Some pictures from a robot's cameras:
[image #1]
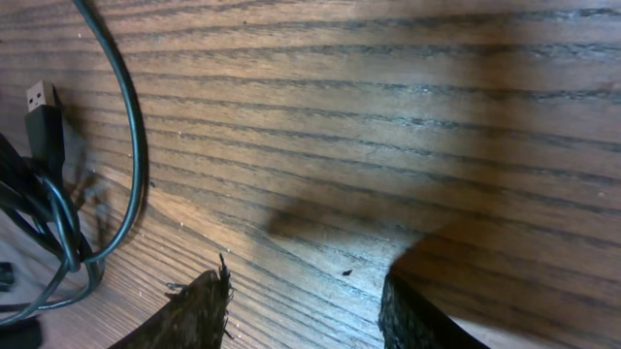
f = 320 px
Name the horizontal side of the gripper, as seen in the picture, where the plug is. left
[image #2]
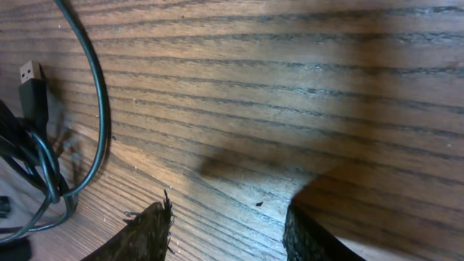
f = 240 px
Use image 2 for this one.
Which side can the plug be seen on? left
